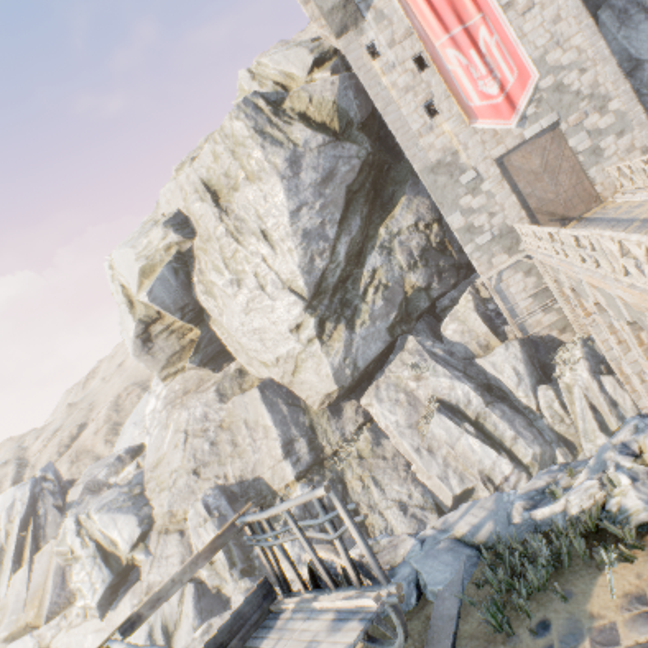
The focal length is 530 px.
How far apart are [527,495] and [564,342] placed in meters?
18.8

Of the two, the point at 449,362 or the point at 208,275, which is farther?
the point at 208,275

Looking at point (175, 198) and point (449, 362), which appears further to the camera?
point (175, 198)

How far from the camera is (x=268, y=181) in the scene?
24.1 m

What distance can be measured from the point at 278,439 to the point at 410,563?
1957cm

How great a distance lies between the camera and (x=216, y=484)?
2590 centimetres

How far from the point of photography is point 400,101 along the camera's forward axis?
2179 cm

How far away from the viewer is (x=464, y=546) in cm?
557

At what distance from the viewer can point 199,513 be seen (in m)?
24.0

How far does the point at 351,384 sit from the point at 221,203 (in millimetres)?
10946

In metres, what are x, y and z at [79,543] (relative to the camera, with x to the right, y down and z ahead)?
(-11.59, 10.52, 27.49)

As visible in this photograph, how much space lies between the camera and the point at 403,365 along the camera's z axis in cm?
2359

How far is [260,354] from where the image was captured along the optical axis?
2640 centimetres

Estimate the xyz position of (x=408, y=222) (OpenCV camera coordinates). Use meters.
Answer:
(4.00, -4.75, 23.96)

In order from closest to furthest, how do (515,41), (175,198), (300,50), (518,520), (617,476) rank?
1. (617,476)
2. (518,520)
3. (515,41)
4. (300,50)
5. (175,198)

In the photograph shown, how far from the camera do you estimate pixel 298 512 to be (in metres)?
22.9

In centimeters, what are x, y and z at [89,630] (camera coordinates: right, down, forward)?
(-1041, 1380, 2586)

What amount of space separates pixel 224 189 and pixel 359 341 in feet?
33.6

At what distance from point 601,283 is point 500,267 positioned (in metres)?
10.9

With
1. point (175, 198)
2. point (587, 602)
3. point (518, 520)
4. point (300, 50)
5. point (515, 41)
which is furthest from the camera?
point (175, 198)

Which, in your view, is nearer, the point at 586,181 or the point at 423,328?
the point at 586,181

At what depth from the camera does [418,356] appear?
23.3 m

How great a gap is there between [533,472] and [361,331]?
367 inches
